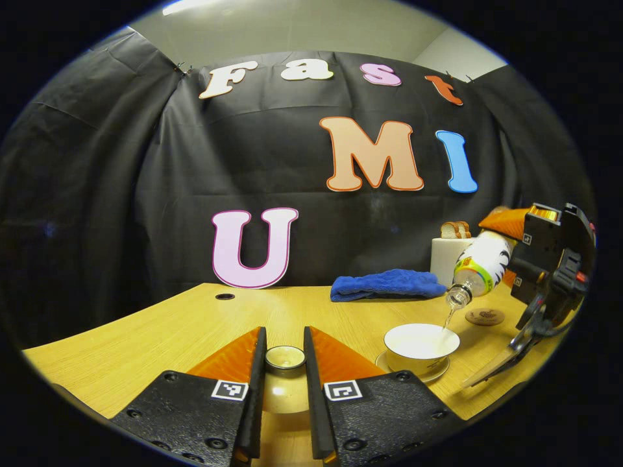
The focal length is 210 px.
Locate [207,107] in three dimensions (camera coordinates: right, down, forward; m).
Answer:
(-0.491, -0.726, 0.760)

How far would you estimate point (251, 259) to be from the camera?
74.5 cm

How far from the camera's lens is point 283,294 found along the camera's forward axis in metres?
0.588

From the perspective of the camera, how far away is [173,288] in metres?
0.647

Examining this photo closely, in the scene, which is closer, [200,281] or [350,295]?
[350,295]

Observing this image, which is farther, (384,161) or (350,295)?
(384,161)

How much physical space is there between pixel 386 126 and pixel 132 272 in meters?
1.187

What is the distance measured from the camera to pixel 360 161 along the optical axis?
71.2 centimetres

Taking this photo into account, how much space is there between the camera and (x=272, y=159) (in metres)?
0.749

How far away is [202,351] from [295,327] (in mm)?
177

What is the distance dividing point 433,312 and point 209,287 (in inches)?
26.03

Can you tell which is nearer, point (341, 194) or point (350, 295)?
point (350, 295)

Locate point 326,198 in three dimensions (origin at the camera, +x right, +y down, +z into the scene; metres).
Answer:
(0.054, -0.145, 0.739)

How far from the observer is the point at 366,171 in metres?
0.716

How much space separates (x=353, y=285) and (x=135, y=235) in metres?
0.783

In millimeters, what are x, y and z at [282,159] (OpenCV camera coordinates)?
(-105, -325, 746)

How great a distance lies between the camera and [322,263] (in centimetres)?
74.8

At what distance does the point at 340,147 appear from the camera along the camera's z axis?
706 mm

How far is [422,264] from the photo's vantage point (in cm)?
73.4

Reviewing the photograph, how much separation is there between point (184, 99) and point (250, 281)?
109.7 cm

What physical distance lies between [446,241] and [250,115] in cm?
95.5
